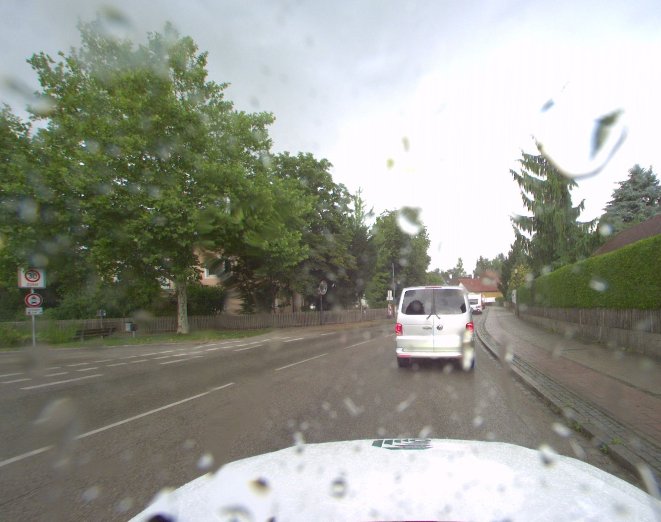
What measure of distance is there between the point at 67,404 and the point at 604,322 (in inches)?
492

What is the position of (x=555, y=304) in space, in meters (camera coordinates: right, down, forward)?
(9.51, 1.74, 13.63)

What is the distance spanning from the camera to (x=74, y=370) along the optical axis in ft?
34.5

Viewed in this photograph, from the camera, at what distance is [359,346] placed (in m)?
13.4

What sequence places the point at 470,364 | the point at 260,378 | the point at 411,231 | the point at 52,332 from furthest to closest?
the point at 411,231
the point at 52,332
the point at 260,378
the point at 470,364

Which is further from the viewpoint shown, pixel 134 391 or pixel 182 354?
pixel 182 354

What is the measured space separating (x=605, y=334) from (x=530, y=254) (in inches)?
516

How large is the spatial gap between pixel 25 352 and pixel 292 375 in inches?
572

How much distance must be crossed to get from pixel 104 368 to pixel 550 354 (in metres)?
11.5

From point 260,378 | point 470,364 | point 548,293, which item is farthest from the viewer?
point 548,293

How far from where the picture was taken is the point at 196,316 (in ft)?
83.2

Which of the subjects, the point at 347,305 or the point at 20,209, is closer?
the point at 20,209

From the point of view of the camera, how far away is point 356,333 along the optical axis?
18.6m

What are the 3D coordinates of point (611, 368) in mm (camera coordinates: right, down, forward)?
(5423, 2005, 5910)

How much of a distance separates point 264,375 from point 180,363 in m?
3.98

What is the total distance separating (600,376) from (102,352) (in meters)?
16.3

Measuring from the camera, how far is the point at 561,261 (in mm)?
17453

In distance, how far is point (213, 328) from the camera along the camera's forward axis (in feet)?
81.7

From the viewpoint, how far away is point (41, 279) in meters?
18.4

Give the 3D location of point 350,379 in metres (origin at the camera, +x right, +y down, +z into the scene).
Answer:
(0.44, 2.42, 7.30)

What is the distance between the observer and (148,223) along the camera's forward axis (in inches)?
622

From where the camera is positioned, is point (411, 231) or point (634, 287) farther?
point (411, 231)

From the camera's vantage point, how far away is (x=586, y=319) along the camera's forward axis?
10.4 meters
